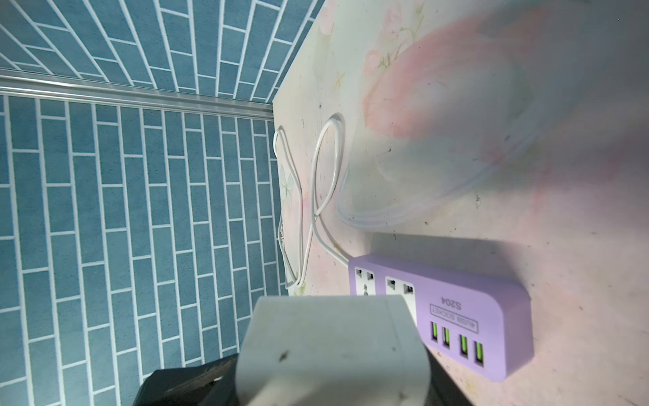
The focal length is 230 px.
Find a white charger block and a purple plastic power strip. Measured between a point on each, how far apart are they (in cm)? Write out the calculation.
White charger block: at (330, 350), depth ≈ 7.2 cm
Purple plastic power strip: at (478, 306), depth ≈ 13.7 cm
Gap across the image ≈ 9.1 cm
Depth gap = 13.7 − 7.2 = 6.5 cm
Straight-line distance = √(gap across the image² + depth gap²) = √(9.1² + 6.5²) = 11.2 cm
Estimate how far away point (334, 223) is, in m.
0.351
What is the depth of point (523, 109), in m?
0.137
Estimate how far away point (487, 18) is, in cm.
15.1
